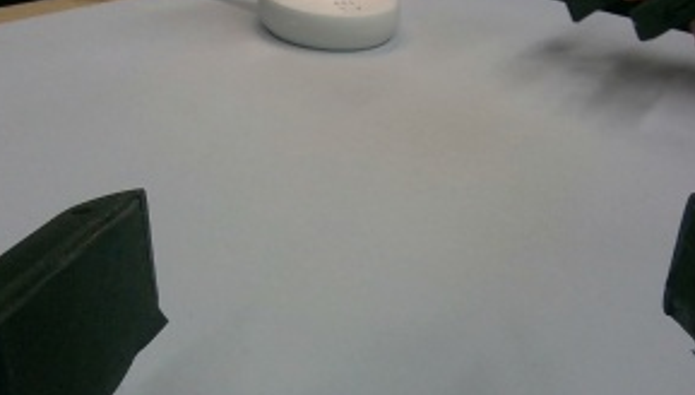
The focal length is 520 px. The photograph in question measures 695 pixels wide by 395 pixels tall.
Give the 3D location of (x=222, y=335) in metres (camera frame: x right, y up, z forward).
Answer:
(-0.044, -0.049, 0.186)

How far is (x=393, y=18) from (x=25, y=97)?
0.266m

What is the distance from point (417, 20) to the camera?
1.587 ft

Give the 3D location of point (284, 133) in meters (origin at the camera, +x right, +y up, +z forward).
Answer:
(-0.036, 0.037, 0.302)

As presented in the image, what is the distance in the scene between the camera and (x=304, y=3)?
0.403 m

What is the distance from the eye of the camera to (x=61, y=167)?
25.8 cm

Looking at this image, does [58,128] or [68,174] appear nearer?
[68,174]

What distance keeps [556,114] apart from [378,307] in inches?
8.64

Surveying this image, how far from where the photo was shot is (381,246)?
0.230 m

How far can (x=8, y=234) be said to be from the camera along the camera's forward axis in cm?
21.8

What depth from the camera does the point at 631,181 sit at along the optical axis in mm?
289

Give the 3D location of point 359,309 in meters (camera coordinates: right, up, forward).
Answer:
(0.005, -0.043, 0.201)

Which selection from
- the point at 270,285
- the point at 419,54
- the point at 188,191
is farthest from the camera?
the point at 419,54

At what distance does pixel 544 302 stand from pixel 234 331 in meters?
0.123

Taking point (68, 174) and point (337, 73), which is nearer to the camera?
point (68, 174)

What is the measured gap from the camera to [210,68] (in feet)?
1.190

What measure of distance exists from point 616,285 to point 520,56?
0.261 meters

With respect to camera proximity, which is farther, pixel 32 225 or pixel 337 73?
pixel 337 73

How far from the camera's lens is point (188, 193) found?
250 millimetres

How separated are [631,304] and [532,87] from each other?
0.211 meters

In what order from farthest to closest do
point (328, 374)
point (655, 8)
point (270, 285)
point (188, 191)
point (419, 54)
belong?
point (419, 54) > point (655, 8) > point (188, 191) > point (270, 285) > point (328, 374)

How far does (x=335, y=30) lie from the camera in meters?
0.394

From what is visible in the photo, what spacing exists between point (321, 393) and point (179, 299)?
0.066 m
